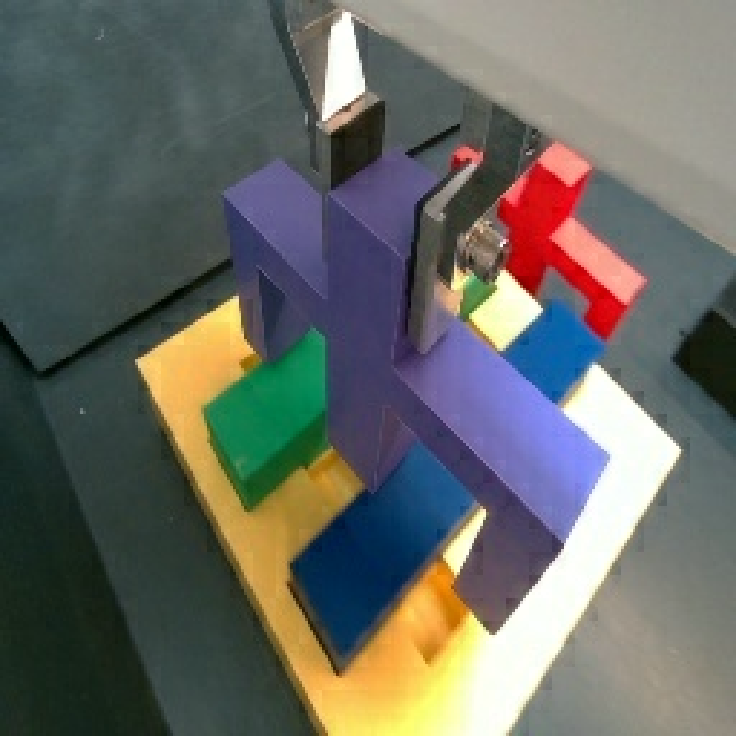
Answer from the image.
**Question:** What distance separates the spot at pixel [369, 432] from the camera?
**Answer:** 17.4 cm

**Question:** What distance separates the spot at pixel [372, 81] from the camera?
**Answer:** 42.2 cm

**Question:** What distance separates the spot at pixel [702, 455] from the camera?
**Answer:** 33.2 cm

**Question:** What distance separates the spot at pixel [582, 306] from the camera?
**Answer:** 39.1 cm

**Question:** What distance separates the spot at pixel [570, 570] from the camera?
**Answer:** 22.8 cm

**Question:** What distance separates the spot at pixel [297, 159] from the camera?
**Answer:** 39.3 cm

